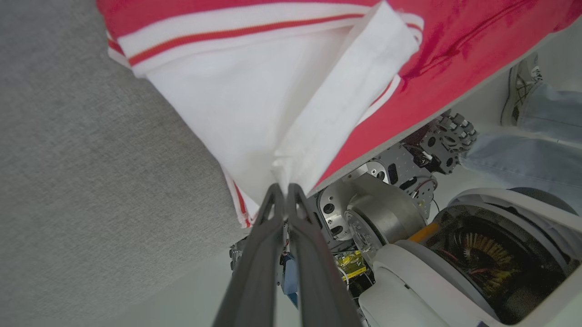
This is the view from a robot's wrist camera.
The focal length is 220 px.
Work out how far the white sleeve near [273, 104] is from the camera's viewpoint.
About 144 mm
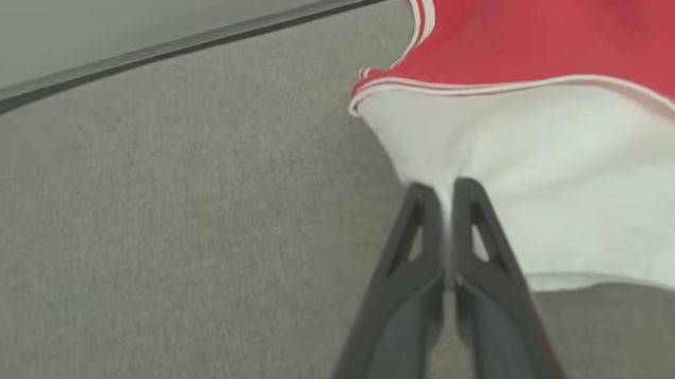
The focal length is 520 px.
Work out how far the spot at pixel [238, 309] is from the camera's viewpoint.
About 274 mm
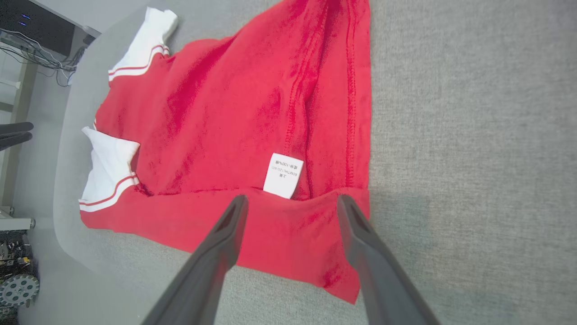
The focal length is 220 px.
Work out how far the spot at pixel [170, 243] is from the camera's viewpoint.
About 240 mm
